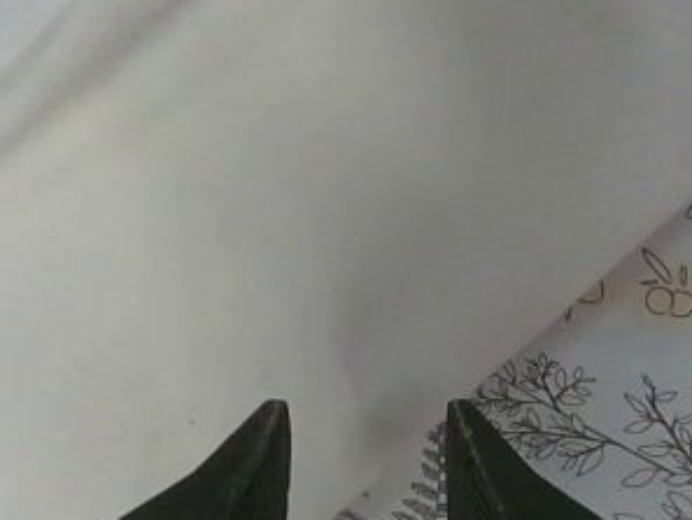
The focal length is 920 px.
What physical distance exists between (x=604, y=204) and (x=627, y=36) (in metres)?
0.028

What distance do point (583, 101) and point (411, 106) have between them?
3.0cm

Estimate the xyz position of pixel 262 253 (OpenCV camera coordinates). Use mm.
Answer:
(-16, -1, 177)

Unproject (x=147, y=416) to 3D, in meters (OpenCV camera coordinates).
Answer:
(-0.042, 0.033, 0.194)

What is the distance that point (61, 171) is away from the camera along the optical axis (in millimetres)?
182

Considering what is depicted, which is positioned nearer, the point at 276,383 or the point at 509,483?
the point at 509,483

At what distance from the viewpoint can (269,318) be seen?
0.181 m

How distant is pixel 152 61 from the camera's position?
6.74 inches

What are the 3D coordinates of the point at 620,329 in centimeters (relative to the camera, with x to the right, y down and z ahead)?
(5.0, 1.3, 16.5)

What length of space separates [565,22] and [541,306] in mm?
50

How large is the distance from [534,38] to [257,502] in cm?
9.2

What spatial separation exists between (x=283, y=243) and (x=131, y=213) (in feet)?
0.102

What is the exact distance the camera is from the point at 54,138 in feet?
0.591

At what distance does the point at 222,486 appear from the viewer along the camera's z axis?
10.3 centimetres

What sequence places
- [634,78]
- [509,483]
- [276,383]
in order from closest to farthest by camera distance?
[509,483]
[634,78]
[276,383]

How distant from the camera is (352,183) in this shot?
0.169 m

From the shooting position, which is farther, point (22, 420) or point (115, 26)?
point (22, 420)

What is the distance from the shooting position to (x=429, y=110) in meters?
0.162

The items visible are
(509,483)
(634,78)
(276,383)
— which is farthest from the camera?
(276,383)

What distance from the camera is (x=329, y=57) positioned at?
0.537 ft

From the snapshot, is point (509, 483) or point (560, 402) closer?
point (509, 483)

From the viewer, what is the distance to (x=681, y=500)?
172mm

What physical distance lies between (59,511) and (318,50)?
120mm
